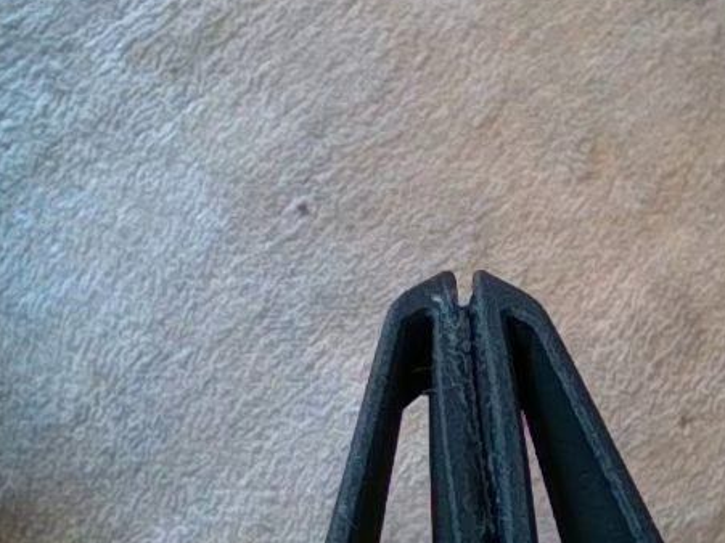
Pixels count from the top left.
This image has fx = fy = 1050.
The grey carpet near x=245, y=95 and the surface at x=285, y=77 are 28 millimetres apart.
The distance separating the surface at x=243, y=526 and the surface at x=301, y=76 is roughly 286 millimetres.
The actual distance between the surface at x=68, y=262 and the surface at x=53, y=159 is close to 67 millimetres.
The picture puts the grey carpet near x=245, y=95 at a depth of 685 millimetres.
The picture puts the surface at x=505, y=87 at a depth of 688 millimetres.
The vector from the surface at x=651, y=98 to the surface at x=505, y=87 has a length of 94 millimetres.
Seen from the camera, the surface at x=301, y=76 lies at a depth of 688 millimetres.
